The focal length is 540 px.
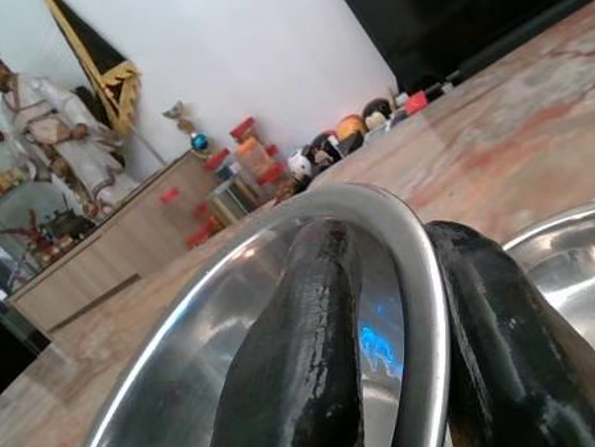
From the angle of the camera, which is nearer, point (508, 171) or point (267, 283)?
point (267, 283)

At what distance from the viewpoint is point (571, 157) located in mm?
452

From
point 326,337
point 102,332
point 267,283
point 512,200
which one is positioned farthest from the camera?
point 102,332

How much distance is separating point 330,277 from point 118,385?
11.1 cm

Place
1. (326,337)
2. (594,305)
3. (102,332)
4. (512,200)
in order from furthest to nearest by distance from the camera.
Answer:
(102,332)
(512,200)
(594,305)
(326,337)

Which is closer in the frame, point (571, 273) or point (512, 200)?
point (571, 273)

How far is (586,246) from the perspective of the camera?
27.1cm

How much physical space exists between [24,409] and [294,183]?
103.0 cm

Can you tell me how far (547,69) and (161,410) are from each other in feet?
2.25

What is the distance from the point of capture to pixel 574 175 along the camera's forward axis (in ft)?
1.39

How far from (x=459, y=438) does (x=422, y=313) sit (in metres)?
0.02

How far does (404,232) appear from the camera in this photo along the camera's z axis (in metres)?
0.09

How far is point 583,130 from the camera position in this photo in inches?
18.77

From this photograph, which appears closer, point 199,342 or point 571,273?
point 199,342

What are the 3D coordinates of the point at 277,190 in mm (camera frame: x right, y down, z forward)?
(-67, -115, 1826)

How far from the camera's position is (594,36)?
26.10 inches

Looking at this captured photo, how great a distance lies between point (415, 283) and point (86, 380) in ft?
3.34

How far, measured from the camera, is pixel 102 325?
1.28m

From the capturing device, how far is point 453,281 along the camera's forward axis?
0.257 ft

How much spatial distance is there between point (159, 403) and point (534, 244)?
223 mm

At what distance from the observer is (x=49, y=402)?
1.03 m

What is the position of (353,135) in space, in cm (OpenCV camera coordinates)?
(17.3, -27.3, 164.1)

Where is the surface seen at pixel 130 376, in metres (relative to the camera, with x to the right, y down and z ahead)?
(-0.049, 0.045, 0.163)
